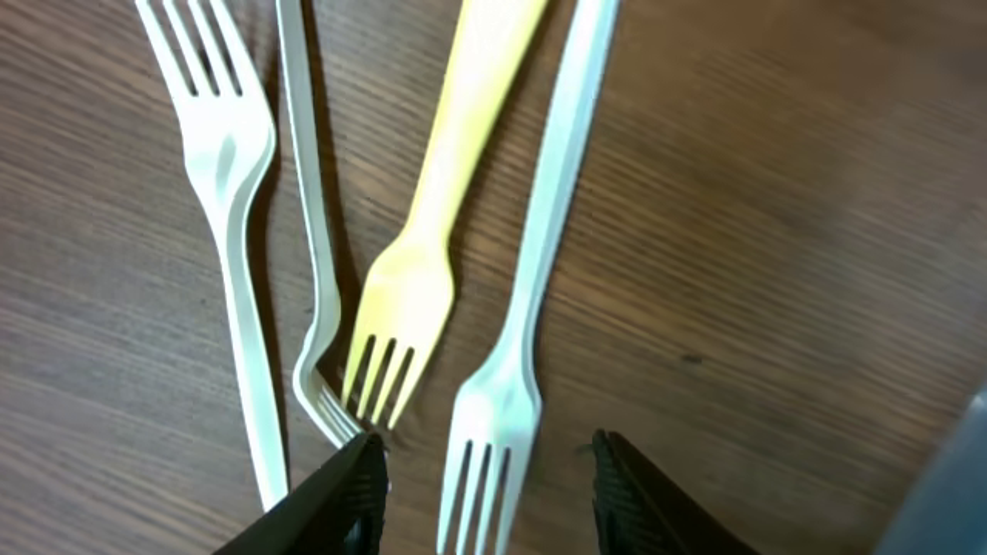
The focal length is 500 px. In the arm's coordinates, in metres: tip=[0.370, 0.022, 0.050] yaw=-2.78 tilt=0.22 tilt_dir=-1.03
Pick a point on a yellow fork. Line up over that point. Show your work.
Yellow fork: at (406, 302)
Spot straight below the gripper: (499, 343)
Gap right in the image ≈ -0.028 m
Gap up in the image ≈ 0.013 m
Image right, in the arm's axes = (cos(yaw), sin(yaw)) = (cos(-2.78), sin(-2.78)) = (-0.935, -0.354)
Image up, in the arm's axes = (-sin(yaw), cos(yaw)) = (0.354, -0.935)
Move = gap right × image right + gap up × image up = -0.028 × (-0.935, -0.354) + 0.013 × (0.354, -0.935) = (0.031, -0.002) m
Target = tip + move = (0.370, 0.022) + (0.031, -0.002) = (0.401, 0.020) m
Distance to move = √(0.031² + (-0.002)²) = 0.031 m
Lined up before the move (within 0.02 m)? 0.031 ≥ 0.02, so no
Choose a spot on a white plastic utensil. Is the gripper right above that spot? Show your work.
White plastic utensil: at (313, 213)
Spot straight below the gripper: (499, 343)
Gap right in the image ≈ -0.054 m
Gap up in the image ≈ 0.040 m
Image right, in the arm's axes = (cos(yaw), sin(yaw)) = (cos(-2.78), sin(-2.78)) = (-0.935, -0.354)
Image up, in the arm's axes = (-sin(yaw), cos(yaw)) = (0.354, -0.935)
Move = gap right × image right + gap up × image up = -0.054 × (-0.935, -0.354) + 0.040 × (0.354, -0.935) = (0.065, -0.018) m
Target = tip + move = (0.370, 0.022) + (0.065, -0.018) = (0.435, 0.004) m
Distance to move = √(0.065² + (-0.018)²) = 0.067 m
Lined up (within 0.02 m)? 0.067 ≥ 0.02, so no
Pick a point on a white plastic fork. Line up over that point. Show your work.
White plastic fork: at (498, 400)
Spot straight below the gripper: (499, 343)
Gap right in the image ≈ 0.001 m
Gap up in the image ≈ -0.018 m
Image right, in the arm's axes = (cos(yaw), sin(yaw)) = (cos(-2.78), sin(-2.78)) = (-0.935, -0.354)
Image up, in the arm's axes = (-sin(yaw), cos(yaw)) = (0.354, -0.935)
Move = gap right × image right + gap up × image up = 0.001 × (-0.935, -0.354) + (-0.018) × (0.354, -0.935) = (-0.007, 0.016) m
Target = tip + move = (0.370, 0.022) + (-0.007, 0.016) = (0.363, 0.038) m
Distance to move = √((-0.007)² + 0.016²) = 0.017 m
Lined up before the move (within 0.02 m)? 0.017 < 0.02, so yes
